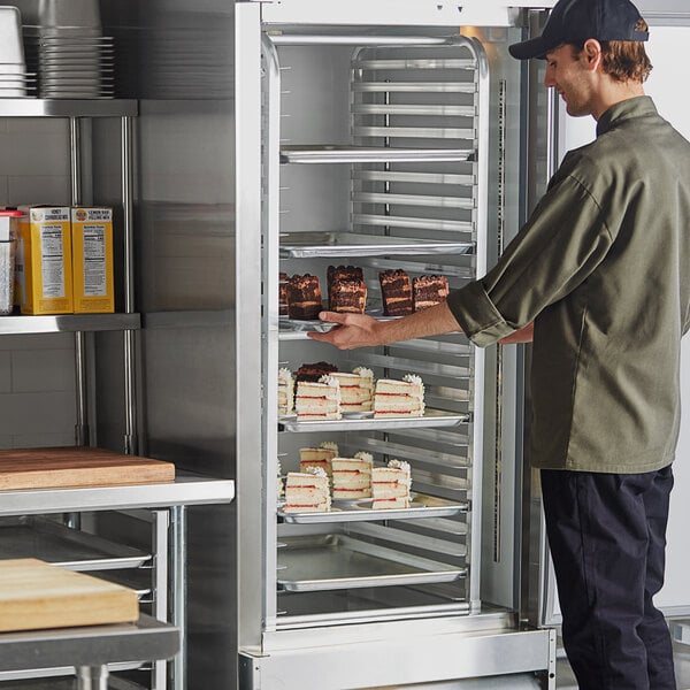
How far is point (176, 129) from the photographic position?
6.41 m

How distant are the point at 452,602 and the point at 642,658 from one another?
122 cm

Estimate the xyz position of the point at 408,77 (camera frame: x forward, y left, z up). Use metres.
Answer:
(7.13, -0.19, 0.81)

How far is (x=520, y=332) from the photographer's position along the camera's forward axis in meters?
6.18

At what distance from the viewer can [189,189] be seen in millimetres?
6299

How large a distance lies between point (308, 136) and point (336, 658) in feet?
6.12

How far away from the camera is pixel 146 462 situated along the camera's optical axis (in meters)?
6.10

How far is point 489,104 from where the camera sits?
21.2 feet

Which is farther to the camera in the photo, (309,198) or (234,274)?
(309,198)

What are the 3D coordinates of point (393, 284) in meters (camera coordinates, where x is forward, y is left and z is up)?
(6.58, -0.14, 0.17)

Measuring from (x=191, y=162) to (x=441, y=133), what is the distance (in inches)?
30.3

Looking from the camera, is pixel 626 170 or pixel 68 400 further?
pixel 68 400

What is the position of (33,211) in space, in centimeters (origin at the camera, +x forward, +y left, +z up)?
(645, 86, 37)

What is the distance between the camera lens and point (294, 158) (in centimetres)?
603

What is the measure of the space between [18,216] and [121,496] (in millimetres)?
1013

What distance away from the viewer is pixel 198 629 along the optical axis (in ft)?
21.0

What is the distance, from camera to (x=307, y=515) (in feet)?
20.4

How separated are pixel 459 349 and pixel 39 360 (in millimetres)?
1566

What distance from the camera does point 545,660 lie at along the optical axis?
6533 mm

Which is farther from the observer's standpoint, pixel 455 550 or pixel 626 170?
pixel 455 550

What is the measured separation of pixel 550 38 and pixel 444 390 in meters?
1.51
